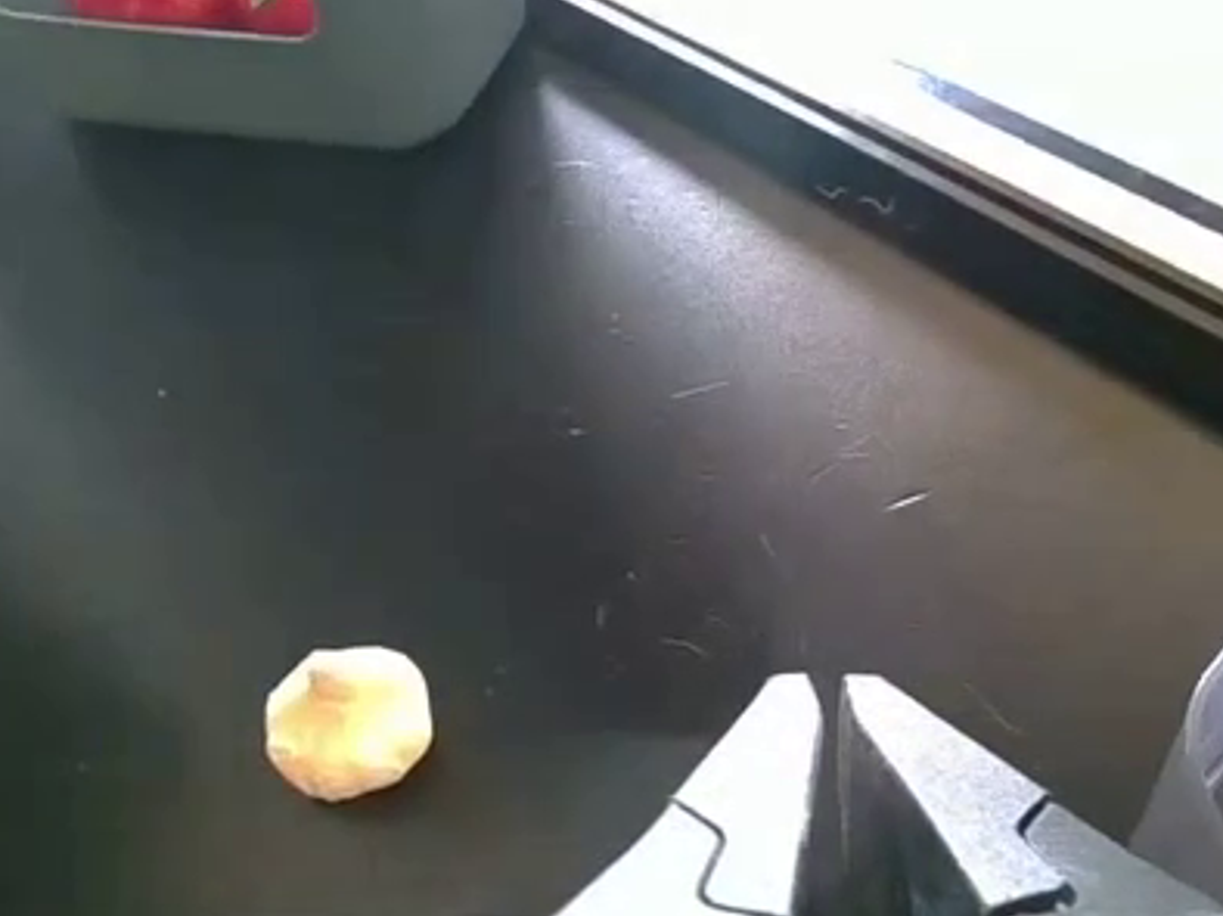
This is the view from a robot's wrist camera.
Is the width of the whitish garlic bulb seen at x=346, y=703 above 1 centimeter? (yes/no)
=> Yes.
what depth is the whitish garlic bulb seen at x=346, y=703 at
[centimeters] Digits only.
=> 22.2
